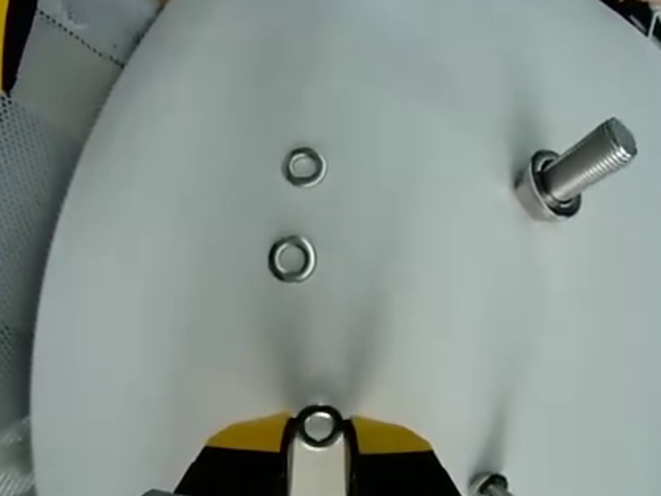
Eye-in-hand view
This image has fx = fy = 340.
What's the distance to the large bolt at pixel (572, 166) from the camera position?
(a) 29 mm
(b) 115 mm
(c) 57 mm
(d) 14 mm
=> (b) 115 mm
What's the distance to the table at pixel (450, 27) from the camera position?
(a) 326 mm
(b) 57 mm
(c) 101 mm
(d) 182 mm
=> (d) 182 mm
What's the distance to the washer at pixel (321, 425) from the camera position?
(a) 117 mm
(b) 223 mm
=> (a) 117 mm
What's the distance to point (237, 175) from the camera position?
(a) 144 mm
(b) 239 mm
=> (a) 144 mm
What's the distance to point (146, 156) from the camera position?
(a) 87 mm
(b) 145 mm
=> (b) 145 mm
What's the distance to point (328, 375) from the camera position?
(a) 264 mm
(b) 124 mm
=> (b) 124 mm
